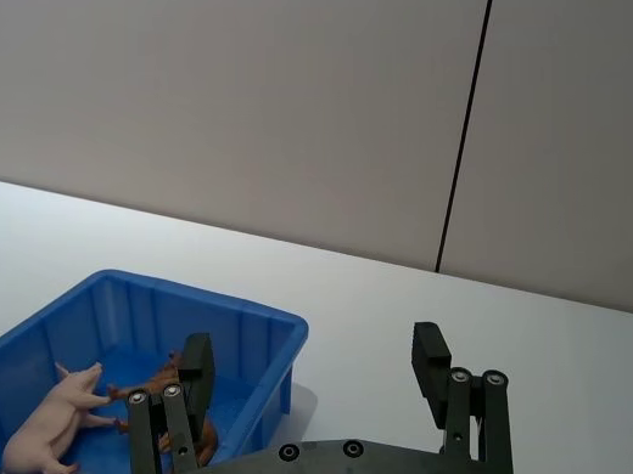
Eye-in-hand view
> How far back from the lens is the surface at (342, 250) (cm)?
about 58.5 centimeters
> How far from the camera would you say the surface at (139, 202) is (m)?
about 0.639 meters
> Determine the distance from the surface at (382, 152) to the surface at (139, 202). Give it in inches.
about 13.3 inches
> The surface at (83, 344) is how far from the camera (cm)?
about 36.1 centimeters
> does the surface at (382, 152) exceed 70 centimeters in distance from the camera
no
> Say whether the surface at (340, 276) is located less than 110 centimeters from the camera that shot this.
yes
